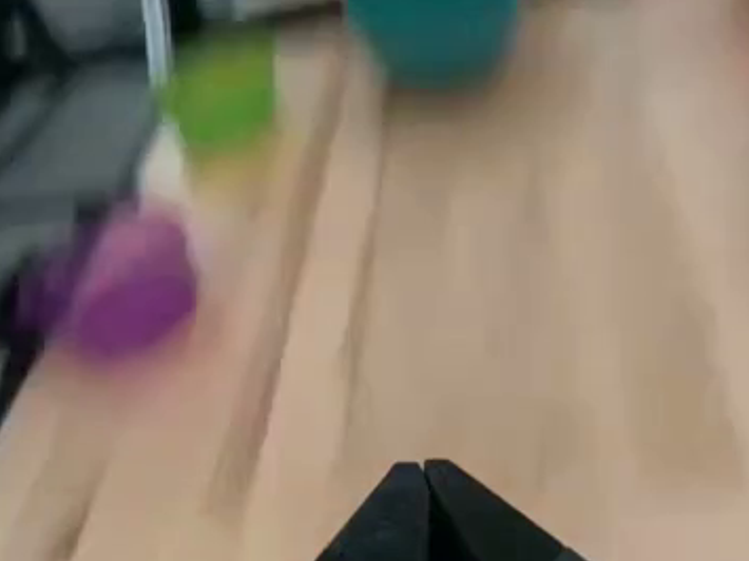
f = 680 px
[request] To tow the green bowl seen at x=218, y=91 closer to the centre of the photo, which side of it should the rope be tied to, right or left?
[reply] Right.
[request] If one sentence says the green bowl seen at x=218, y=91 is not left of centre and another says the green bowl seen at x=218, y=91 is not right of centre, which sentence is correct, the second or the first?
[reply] The second.
